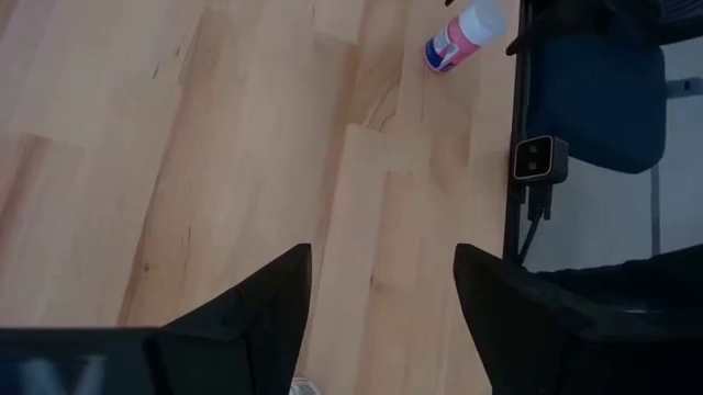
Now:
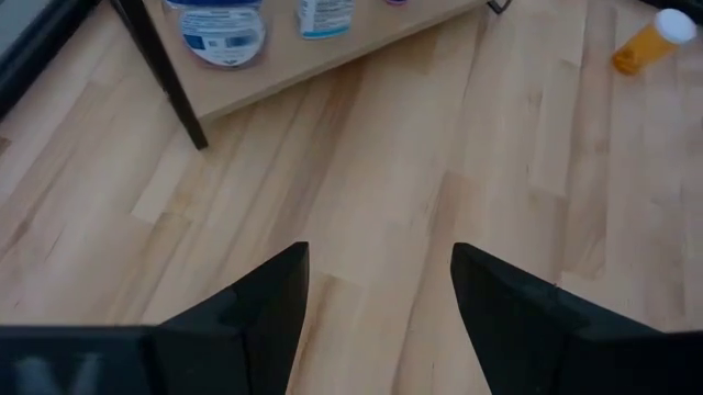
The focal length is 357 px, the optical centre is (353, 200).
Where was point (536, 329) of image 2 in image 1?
on the gripper
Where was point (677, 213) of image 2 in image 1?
[472, 65]
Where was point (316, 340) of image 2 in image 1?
[17, 213]
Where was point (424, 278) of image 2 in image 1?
[174, 134]
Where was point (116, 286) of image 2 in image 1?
out of view
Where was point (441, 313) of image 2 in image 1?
[197, 172]
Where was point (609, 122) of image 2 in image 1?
out of view
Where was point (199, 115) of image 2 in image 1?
out of view
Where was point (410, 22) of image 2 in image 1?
out of view
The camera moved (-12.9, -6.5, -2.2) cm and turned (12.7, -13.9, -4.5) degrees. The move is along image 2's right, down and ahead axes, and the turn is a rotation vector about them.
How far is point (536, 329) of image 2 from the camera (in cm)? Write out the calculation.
Same point in image 1: it moves with the camera, so can't triangulate
Depth by eye: about 6.7 cm
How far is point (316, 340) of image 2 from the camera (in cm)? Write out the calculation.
Same point in image 1: (17, 213)
Lens distortion: small
Without the rotation = (17, 213) rotated by (-12.7, 13.9, 4.5) degrees = (144, 266)
Disparity in x = 144 - 316 = -172 px
Pixels from centre = 144 - 353 = -209 px
Depth = (focal length * move right - pixels from centre * move ahead) / disparity = (357 * (-12.9) - (-209) * (-2.2)) / (-172) = (-4605.3 - 459.8) / (-172) = -5065.1 / (-172) = 29.4 cm
